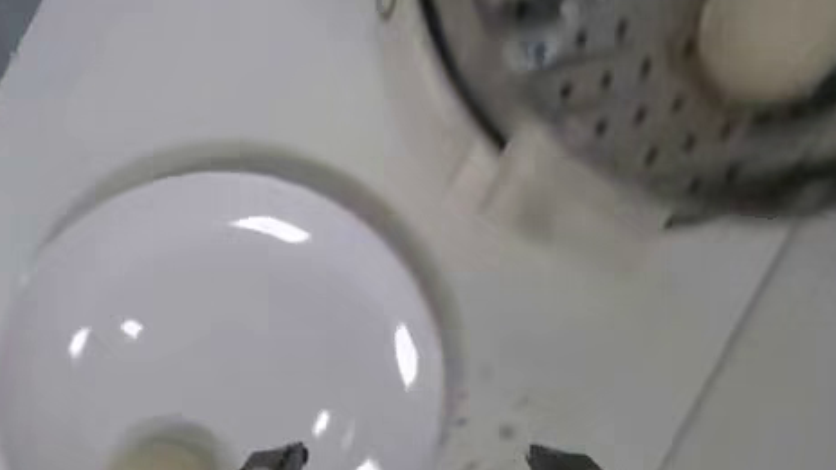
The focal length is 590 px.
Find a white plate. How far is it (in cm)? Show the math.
Position in the image: (222, 323)
Edge pixels: (5, 450), (418, 291)
Size in pixels = √((418 - 5)² + (450 - 291)²) = 443 px
Physical size ≈ 31.4 cm
Depth = focal length × physical size / size in pixels = 590 × 31.4 / 443 = 41.8 cm
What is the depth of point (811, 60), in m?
0.296
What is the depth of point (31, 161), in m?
0.401
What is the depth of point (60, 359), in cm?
41.5
